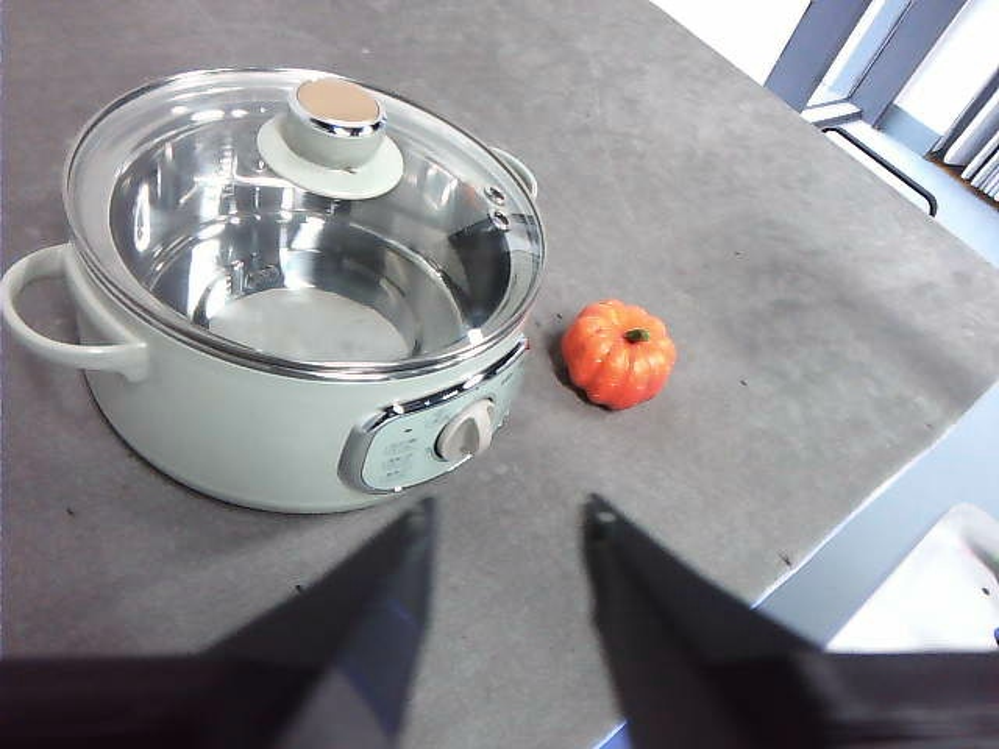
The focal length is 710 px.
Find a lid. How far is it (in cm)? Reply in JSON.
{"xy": [297, 222], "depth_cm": 45.4}
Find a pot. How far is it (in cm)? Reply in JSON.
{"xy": [300, 261], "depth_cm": 47.8}
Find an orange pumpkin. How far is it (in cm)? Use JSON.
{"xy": [618, 351], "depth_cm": 50.6}
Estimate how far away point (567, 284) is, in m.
0.614
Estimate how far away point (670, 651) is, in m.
0.085
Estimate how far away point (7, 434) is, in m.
0.391
